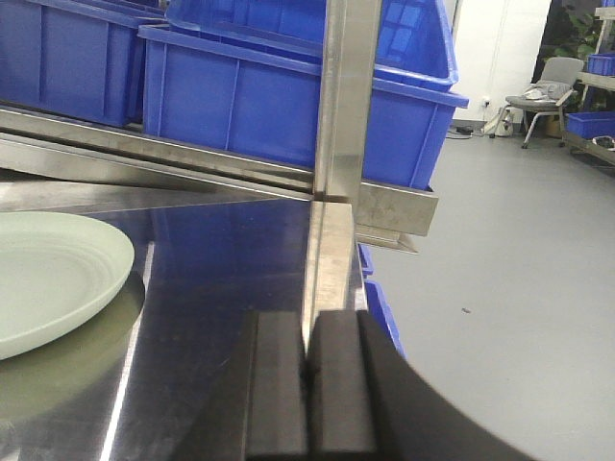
1. Which sits further from the lens, the surface at x=294, y=192 or the surface at x=551, y=298?
surface at x=551, y=298
2. Can you tell me whether the surface at x=531, y=221 or the surface at x=135, y=115 is closer to the camera?
surface at x=135, y=115
3. From this vantage point, how far off is the surface at x=213, y=196, in centimetres? Number only.
66.3
4. How much distance separates the camera from the surface at x=265, y=59, in centimetres? Number only.
65.9
5. Estimate the camera's range to the surface at x=250, y=153. (Unit: centimetres) Number only.
72.2
6. Using depth, how far is the surface at x=250, y=153 from the surface at x=213, y=196, in centimetres? Number only.
10.1
